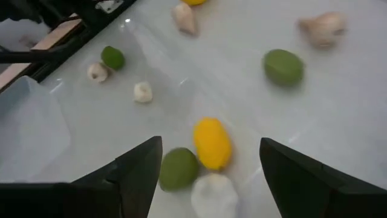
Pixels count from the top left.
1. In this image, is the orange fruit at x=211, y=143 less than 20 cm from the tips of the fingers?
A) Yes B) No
A
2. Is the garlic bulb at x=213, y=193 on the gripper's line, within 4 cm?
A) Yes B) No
B
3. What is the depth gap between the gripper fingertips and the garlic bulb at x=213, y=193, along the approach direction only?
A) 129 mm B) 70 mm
B
